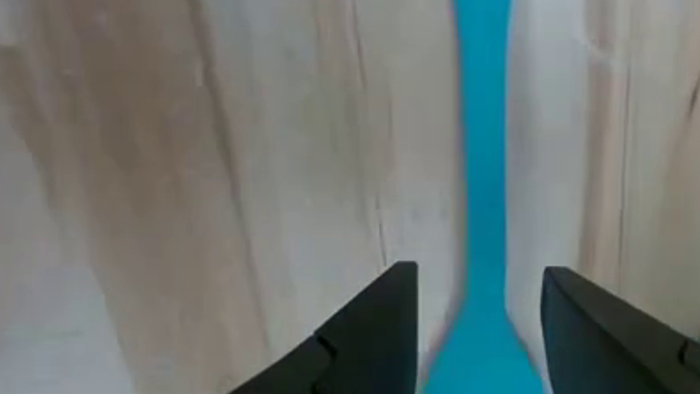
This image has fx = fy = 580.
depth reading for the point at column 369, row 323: 3.1 inches
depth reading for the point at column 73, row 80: 4.8 inches
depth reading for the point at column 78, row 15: 4.6 inches
